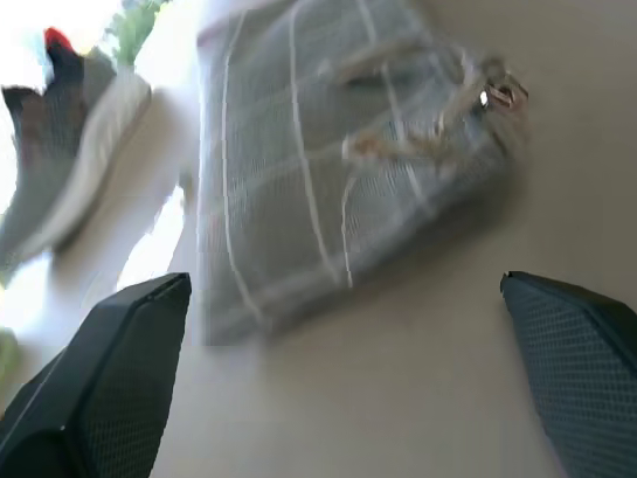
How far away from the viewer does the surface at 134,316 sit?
72 millimetres

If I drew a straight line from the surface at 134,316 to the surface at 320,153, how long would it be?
87 millimetres

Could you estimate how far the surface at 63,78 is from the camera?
450 millimetres

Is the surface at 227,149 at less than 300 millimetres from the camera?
yes

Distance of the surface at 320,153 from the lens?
143 millimetres

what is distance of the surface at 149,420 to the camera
74 millimetres

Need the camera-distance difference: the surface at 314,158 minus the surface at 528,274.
50 millimetres

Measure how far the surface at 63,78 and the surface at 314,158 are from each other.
419 millimetres

